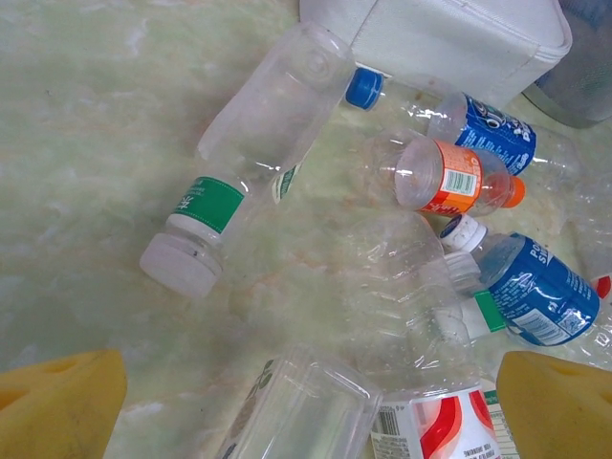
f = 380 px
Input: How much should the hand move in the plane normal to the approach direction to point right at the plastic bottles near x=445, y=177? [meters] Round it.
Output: right: 0.10 / down: 0.03
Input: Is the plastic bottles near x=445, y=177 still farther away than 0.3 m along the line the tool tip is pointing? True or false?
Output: False
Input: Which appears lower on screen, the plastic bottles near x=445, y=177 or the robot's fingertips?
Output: The robot's fingertips
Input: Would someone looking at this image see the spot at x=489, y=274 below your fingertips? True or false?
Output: False
